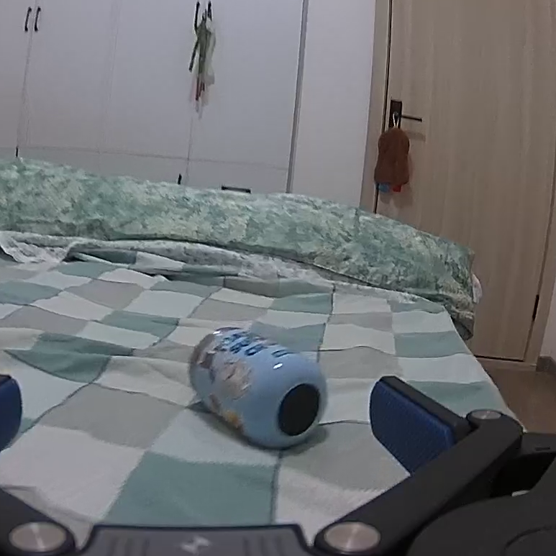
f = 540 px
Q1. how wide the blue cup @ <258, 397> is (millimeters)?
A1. 79 millimeters

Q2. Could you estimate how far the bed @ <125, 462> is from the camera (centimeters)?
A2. 35.9 centimeters

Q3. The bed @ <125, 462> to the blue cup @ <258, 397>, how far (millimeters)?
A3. 111 millimeters

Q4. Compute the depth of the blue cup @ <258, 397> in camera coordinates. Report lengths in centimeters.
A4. 39.6 centimeters

